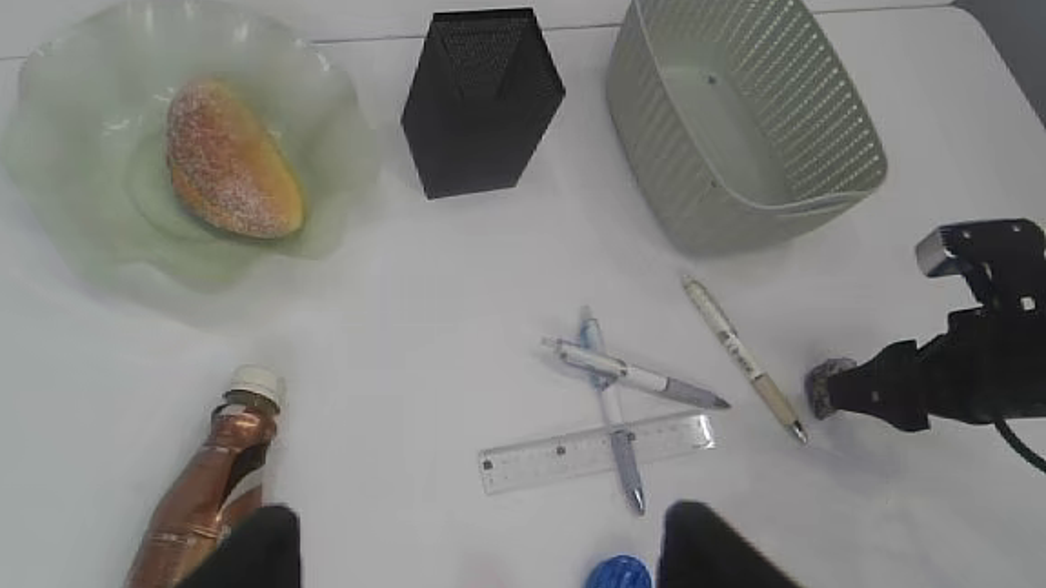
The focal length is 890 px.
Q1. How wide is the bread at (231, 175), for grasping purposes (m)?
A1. Around 0.069 m across.

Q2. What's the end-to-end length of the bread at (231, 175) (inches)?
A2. It measures roughly 4.2 in.

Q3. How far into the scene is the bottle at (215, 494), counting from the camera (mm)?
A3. Roughly 468 mm.

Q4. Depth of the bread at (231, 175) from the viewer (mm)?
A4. It's 542 mm away.

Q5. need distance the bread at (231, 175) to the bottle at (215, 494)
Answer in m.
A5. About 0.194 m apart.

